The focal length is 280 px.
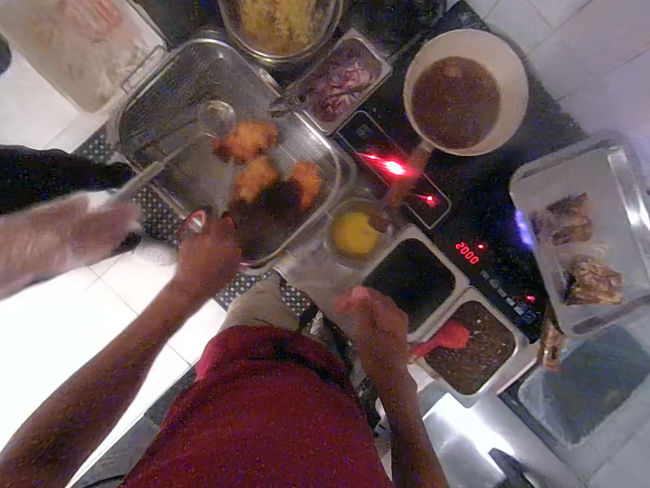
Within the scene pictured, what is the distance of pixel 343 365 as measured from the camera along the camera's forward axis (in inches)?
19.23

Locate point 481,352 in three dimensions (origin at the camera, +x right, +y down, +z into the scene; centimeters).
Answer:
(29.5, 20.4, 52.3)

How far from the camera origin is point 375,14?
0.479 meters

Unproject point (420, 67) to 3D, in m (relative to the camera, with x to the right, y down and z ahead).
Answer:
(0.159, -0.294, 0.463)

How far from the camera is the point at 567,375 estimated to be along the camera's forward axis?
83.4 cm

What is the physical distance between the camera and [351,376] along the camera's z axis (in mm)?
480

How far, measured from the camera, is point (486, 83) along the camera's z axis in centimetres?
47.8

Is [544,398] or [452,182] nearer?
[452,182]

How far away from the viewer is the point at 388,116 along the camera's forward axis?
508mm

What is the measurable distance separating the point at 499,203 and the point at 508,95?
0.619 ft

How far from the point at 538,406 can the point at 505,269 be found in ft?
2.015

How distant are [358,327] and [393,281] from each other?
0.108 meters

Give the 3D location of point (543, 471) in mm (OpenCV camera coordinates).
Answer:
(466, 484, 593)

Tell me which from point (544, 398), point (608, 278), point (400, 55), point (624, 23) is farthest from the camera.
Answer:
point (544, 398)

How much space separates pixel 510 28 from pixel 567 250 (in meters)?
0.396

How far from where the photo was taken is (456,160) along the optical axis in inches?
19.02

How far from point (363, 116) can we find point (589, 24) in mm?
338

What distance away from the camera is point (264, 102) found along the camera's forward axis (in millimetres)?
509

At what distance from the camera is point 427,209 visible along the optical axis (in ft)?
1.669

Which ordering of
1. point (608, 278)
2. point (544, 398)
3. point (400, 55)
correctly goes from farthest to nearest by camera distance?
point (544, 398) → point (400, 55) → point (608, 278)

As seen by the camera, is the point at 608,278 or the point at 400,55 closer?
the point at 608,278

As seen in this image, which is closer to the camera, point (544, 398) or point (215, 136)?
point (215, 136)

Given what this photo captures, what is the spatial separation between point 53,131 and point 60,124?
0.058m
